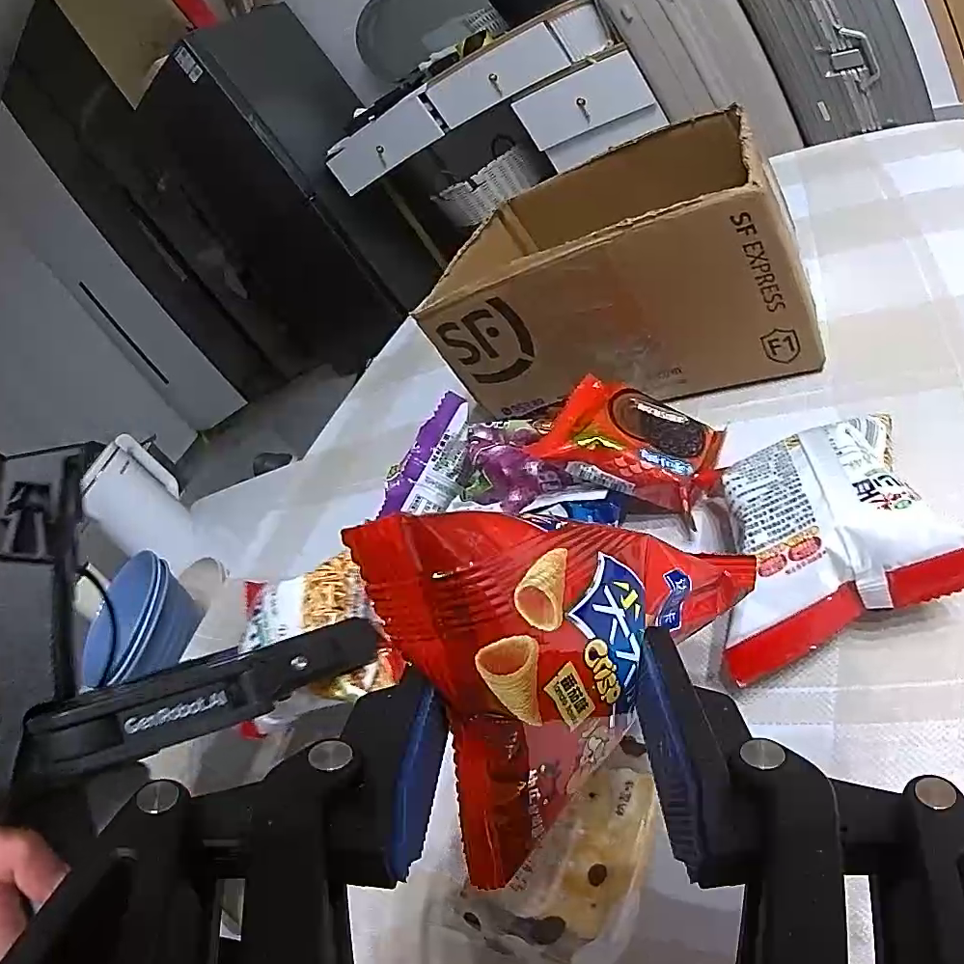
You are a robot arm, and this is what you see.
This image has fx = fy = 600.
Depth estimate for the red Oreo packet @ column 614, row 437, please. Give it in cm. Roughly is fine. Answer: About 27 cm.
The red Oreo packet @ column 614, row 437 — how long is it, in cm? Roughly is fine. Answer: About 8 cm.
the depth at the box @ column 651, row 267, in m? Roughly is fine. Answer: About 0.28 m.
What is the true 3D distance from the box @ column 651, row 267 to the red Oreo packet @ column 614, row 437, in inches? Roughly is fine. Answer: About 4 in.
